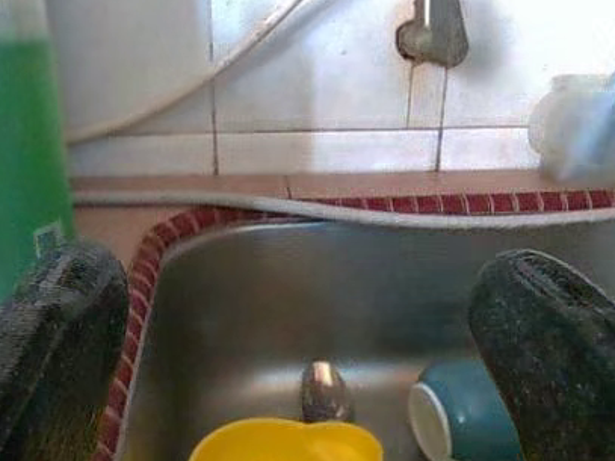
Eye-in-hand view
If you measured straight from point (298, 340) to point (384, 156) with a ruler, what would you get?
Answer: roughly 0.171 m
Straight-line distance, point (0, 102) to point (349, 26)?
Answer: Just about 0.313 m.
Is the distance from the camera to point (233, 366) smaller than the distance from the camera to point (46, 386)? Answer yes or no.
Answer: No.
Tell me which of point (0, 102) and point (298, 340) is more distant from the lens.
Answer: Point (298, 340) sits farther back.
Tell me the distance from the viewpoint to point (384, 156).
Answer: The depth is 0.518 m.
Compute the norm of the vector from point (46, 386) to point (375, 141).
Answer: About 0.464 m.
